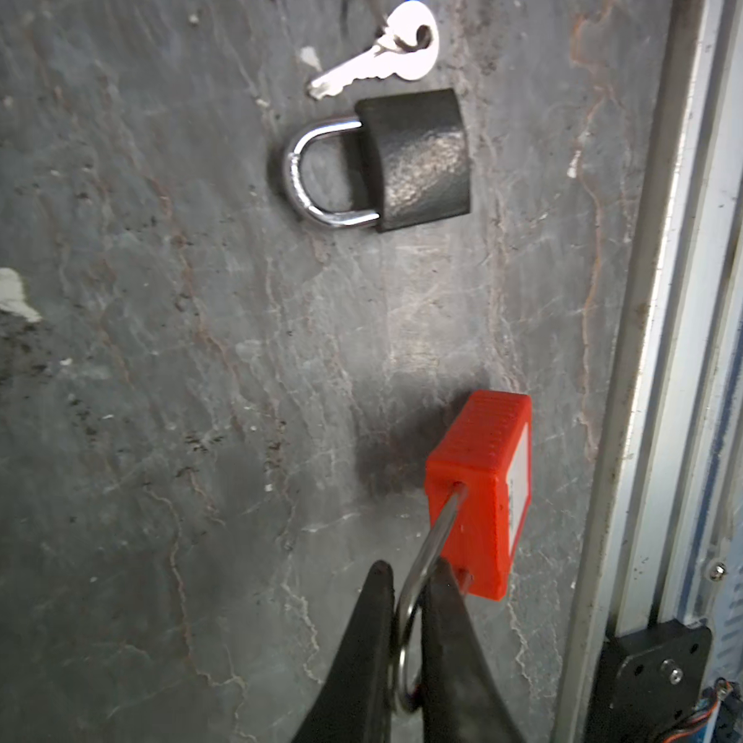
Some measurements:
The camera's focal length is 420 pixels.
Compared with the jaws, is the red lock seen at (478, 457) on the left or the right?
right

Along the gripper's forward direction, how far do the fingertips have left to the key seen at (404, 55)? No need to be exact.
8 centimetres

Along the approach axis only, how far from the fingertips to the red lock seen at (478, 457)? No need to be exact.
3 centimetres

